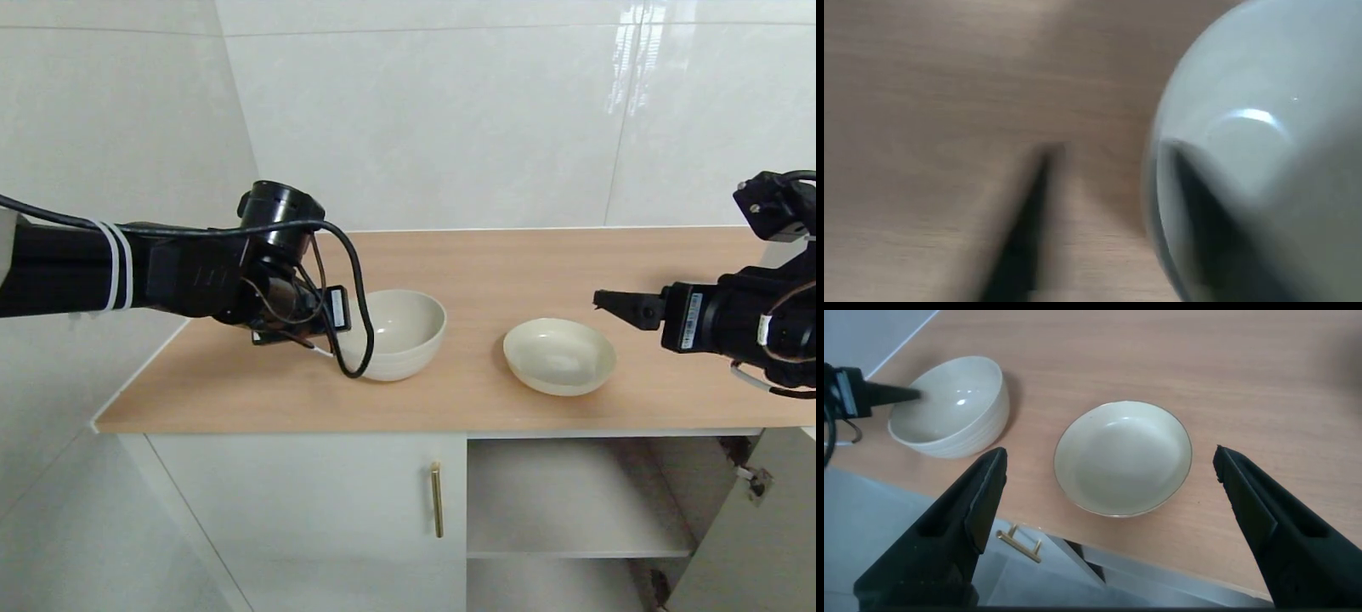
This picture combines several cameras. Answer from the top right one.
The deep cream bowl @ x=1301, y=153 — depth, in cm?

14.4cm

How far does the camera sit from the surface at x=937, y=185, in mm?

144mm

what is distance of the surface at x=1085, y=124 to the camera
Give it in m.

0.160m

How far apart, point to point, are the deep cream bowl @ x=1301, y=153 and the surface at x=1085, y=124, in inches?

3.6in

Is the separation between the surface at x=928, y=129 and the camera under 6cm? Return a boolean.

false

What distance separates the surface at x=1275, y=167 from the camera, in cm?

14.6cm

